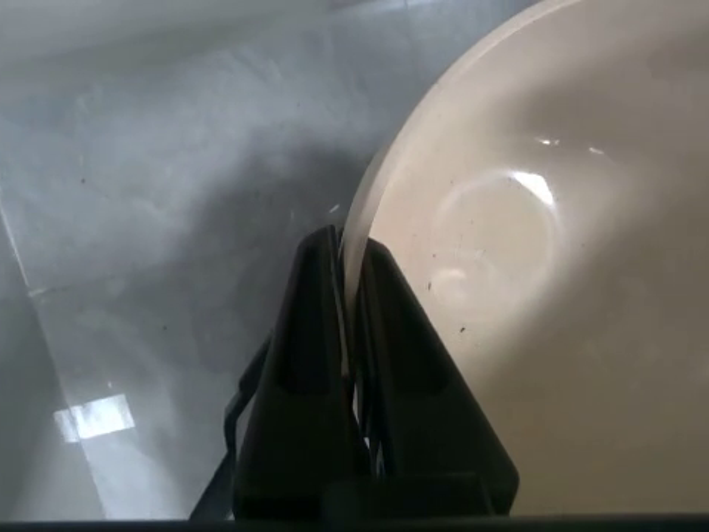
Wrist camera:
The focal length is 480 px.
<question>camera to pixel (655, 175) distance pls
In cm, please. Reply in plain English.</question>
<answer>Pixel (655, 175) appears at a camera distance of 17.1 centimetres.</answer>
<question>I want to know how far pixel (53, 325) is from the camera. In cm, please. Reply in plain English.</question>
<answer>The distance from the camera to pixel (53, 325) is 60.7 centimetres.</answer>
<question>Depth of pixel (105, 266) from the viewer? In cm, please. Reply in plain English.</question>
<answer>Pixel (105, 266) appears at a camera distance of 60.2 centimetres.</answer>
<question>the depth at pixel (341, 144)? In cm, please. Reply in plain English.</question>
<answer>The estimated depth of pixel (341, 144) from the camera is 62.3 centimetres.</answer>
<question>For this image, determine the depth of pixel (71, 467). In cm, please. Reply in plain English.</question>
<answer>The distance between the lens and pixel (71, 467) is 61.9 centimetres.</answer>
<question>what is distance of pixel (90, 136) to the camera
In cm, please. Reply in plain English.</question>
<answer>The camera is separated from pixel (90, 136) by 56.9 centimetres.</answer>
